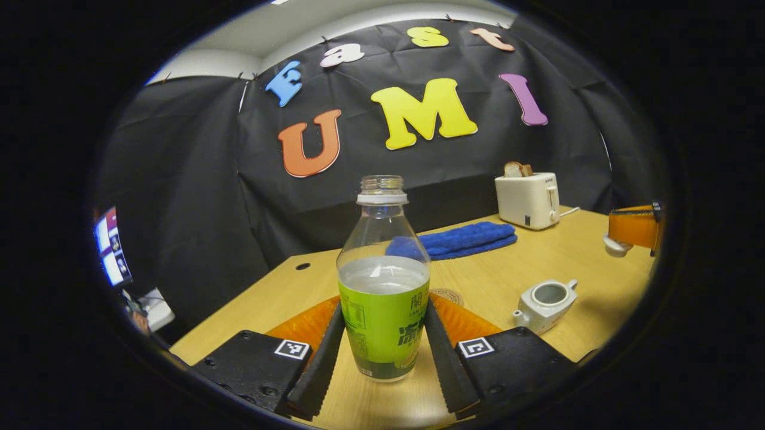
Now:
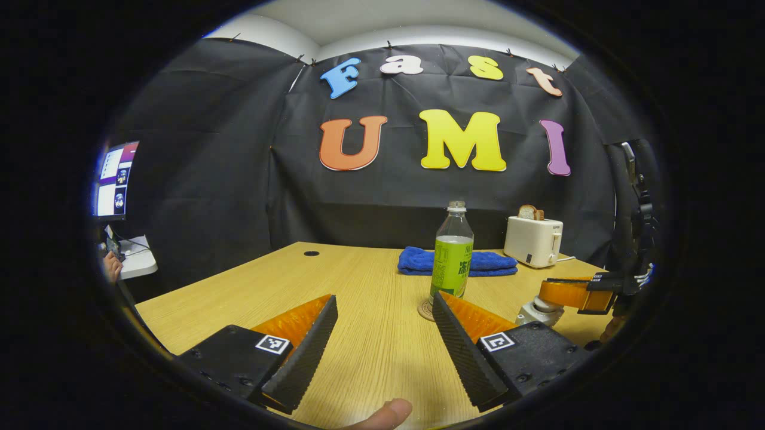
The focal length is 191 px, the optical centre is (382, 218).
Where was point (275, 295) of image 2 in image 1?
[273, 317]
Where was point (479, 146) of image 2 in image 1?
[442, 113]
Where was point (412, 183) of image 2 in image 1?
[384, 169]
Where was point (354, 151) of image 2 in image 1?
[316, 153]
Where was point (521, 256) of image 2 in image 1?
[519, 219]
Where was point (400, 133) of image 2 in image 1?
[356, 122]
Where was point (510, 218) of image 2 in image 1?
[497, 180]
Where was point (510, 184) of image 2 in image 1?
[486, 145]
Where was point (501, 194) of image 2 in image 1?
[479, 157]
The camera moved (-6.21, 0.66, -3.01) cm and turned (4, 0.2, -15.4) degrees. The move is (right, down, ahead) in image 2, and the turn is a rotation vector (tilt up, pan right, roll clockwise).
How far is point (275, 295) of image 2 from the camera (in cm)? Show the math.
Same point in image 1: (273, 317)
Lens distortion: too large to triangulate
Depth ≈ 30.5 cm
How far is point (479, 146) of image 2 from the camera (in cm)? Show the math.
Same point in image 1: (442, 113)
Lens distortion: too large to triangulate
Depth ≈ 60.3 cm
